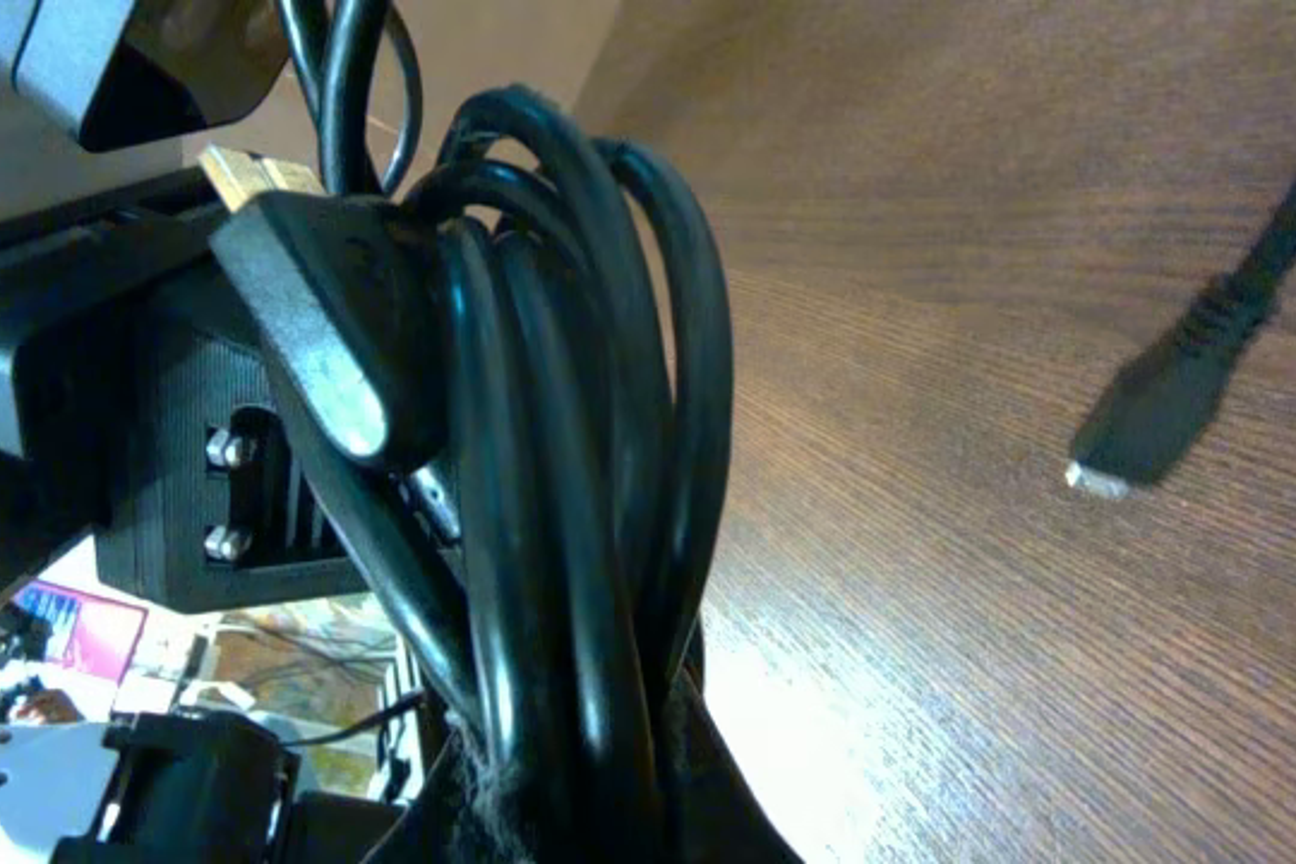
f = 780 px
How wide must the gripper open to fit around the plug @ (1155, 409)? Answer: 23mm
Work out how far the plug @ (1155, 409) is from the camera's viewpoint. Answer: 184mm
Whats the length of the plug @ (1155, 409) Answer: 55mm
